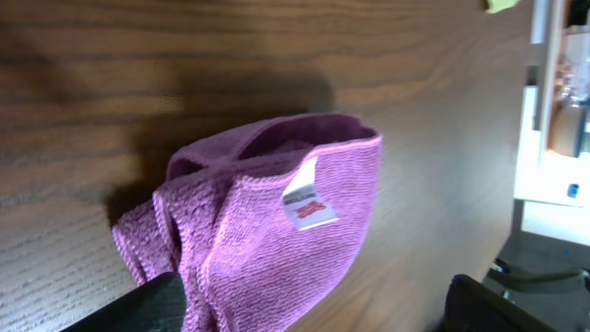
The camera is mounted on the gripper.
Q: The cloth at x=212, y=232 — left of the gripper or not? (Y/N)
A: Y
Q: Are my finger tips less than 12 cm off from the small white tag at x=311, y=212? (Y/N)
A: Y
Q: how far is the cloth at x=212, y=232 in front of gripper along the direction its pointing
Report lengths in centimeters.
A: 3.7 cm
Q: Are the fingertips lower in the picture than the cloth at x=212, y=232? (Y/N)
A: Y
